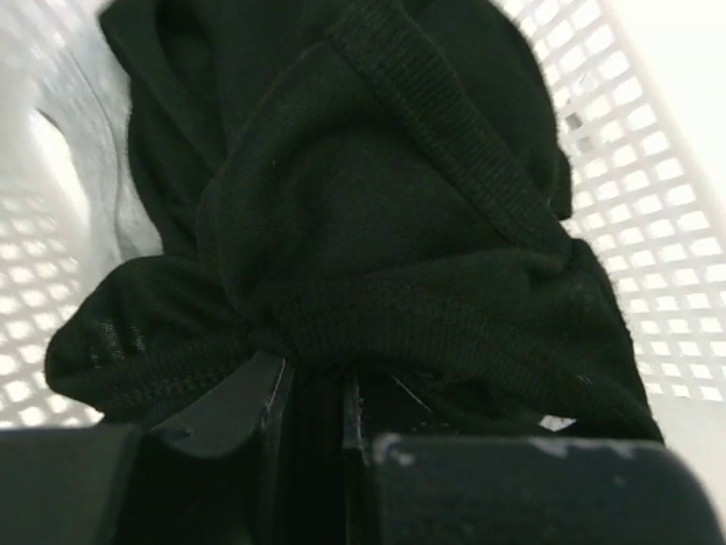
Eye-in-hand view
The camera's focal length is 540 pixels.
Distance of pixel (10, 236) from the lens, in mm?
213mm

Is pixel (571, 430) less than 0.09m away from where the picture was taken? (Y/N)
N

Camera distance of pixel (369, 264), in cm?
11.3cm

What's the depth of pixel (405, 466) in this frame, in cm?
3.3cm

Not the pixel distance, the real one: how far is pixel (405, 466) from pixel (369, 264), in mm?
81mm

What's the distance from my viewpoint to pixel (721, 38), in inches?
11.5in

